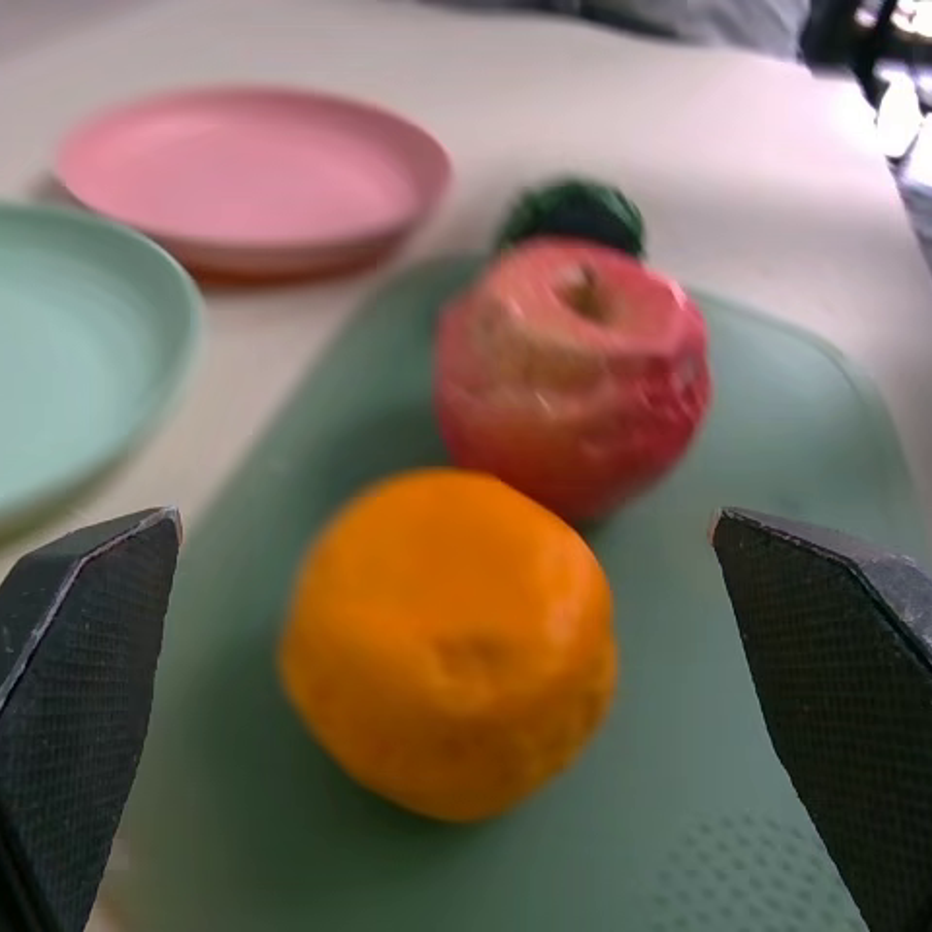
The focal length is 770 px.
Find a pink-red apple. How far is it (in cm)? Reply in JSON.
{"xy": [573, 387], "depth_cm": 18.9}
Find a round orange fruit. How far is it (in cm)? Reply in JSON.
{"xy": [447, 659], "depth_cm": 13.6}
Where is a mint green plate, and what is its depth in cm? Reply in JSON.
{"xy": [684, 855], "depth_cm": 16.4}
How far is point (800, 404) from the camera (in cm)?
28.7
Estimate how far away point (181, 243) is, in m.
0.315
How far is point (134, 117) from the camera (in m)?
0.422
